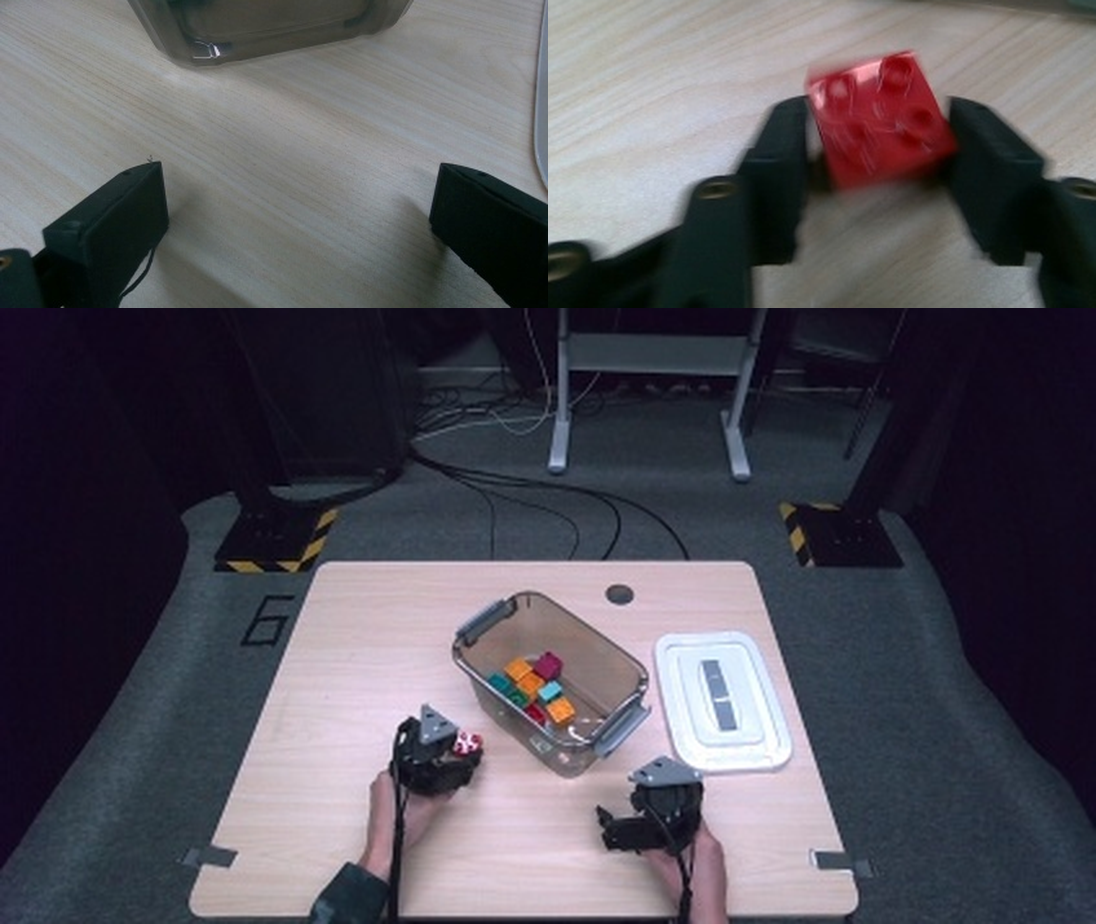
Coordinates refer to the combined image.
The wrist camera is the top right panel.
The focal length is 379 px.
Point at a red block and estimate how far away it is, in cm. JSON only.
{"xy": [877, 117], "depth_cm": 8.7}
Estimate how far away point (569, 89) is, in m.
0.125
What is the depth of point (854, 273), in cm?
9.8
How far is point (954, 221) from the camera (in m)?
0.104
